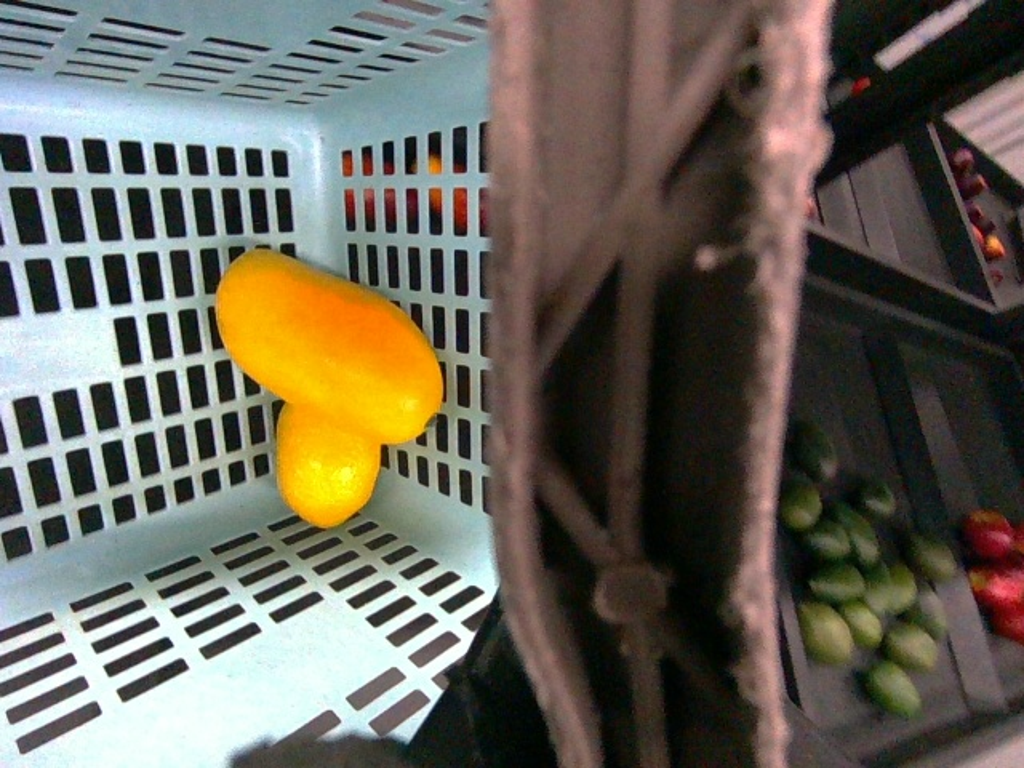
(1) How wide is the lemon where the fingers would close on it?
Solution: I'd put it at 52 millimeters.
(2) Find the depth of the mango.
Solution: 275 millimeters from the camera.
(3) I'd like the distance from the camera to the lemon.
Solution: It's roughly 307 millimeters from the lens.
